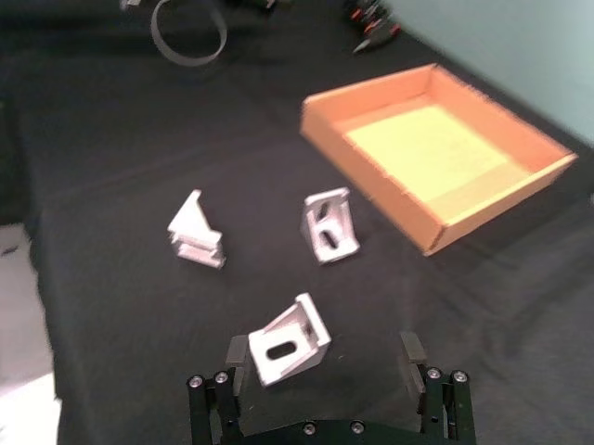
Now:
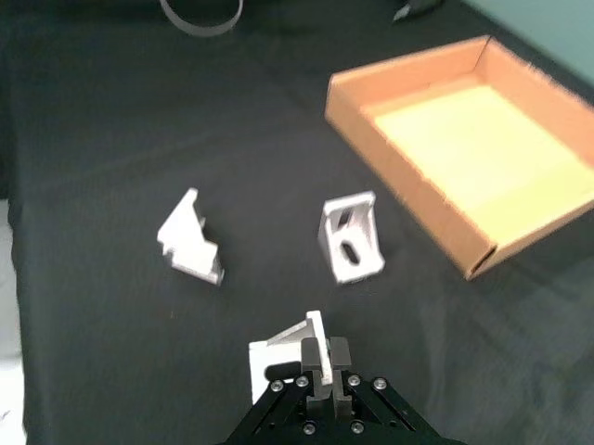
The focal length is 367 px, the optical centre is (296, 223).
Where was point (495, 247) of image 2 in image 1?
[445, 227]
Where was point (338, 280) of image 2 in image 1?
[320, 260]
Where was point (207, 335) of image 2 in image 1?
[213, 309]
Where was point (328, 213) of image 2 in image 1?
[309, 204]
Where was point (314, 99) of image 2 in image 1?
[290, 118]
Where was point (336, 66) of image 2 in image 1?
[307, 90]
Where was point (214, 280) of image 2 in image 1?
[216, 265]
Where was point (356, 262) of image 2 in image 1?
[335, 247]
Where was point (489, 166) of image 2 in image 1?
[441, 168]
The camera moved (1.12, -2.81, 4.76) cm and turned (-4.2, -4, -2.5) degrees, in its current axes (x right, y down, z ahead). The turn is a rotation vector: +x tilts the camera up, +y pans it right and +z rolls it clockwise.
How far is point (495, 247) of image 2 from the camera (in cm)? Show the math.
Match in image 1: (445, 227)
Lens distortion: small
Corrected for the turn = (445, 227) rotated by (4.2, 4, 2.5) degrees = (476, 207)
Disparity in y = 207 - 247 = -40 px
Pixels from centre = 207 - 223 = -16 px
Depth = (focal length · move down - pixels from centre · move ahead) / disparity = (367 · (-2.81) - (-16) · 4.76) / (-40) = (-1031.27 - (-76.16)) / (-40) = -955.11 / (-40) = 23.9 cm
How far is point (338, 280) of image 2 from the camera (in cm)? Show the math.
Match in image 1: (320, 260)
Lens distortion: small
Corrected for the turn = (320, 260) rotated by (4.2, 4, 2.5) degrees = (345, 235)
Disparity in y = 235 - 280 = -45 px
Pixels from centre = 235 - 223 = 12 px
Depth = (focal length · move down - pixels from centre · move ahead) / disparity = (367 · (-2.81) - 12 · 4.76) / (-45) = (-1031.27 - 57.12) / (-45) = -1088.39 / (-45) = 24.2 cm
